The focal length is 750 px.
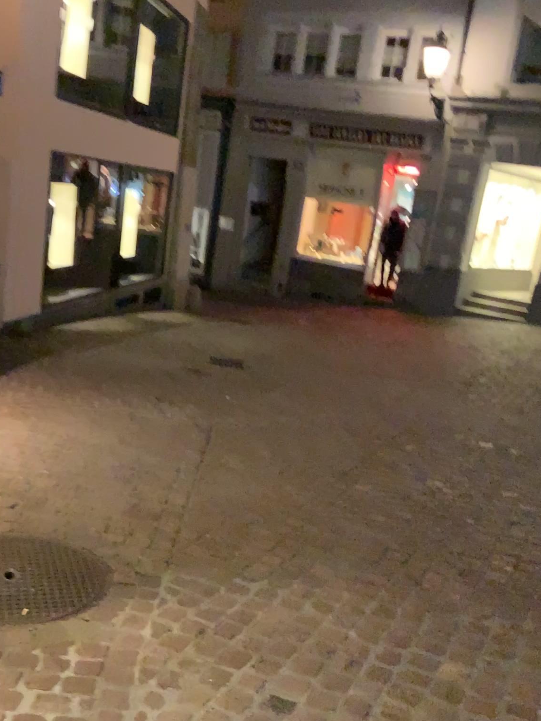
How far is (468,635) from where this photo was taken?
2.49 metres

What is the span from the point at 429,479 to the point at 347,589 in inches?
59.2

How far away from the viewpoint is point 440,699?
6.96 ft

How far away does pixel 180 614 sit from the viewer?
2537 millimetres

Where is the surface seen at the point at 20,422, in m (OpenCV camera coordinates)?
(-1.51, 0.38, 4.51)

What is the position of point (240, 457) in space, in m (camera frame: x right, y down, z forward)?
(-0.17, 0.57, 4.38)

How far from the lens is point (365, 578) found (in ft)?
9.49

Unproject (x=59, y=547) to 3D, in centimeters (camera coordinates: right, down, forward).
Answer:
(-84, 75, 297)

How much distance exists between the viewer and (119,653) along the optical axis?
89.0 inches

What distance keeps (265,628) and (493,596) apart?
89cm

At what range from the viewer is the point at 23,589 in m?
2.59

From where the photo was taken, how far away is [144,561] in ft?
9.69

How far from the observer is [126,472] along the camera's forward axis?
3.92 meters

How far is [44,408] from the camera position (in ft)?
16.1
